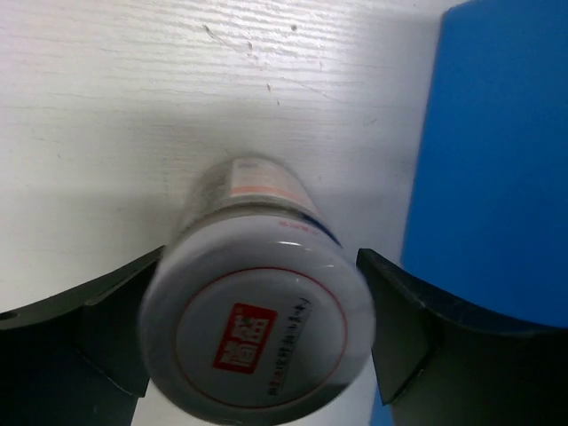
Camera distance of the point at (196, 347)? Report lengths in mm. 86 mm.
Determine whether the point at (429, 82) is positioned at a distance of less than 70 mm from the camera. No.
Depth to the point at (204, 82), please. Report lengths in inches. 6 in.
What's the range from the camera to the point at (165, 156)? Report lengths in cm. 16 cm.
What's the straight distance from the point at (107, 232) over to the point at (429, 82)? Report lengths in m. 0.17 m.
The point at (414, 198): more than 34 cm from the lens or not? No.
